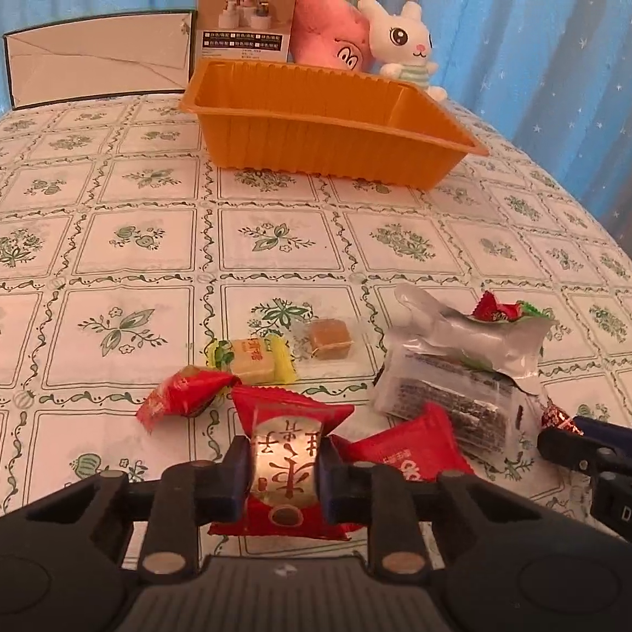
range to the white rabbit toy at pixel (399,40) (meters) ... 0.453
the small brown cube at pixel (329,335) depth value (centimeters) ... 22.7
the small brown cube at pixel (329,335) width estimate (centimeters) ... 2.4
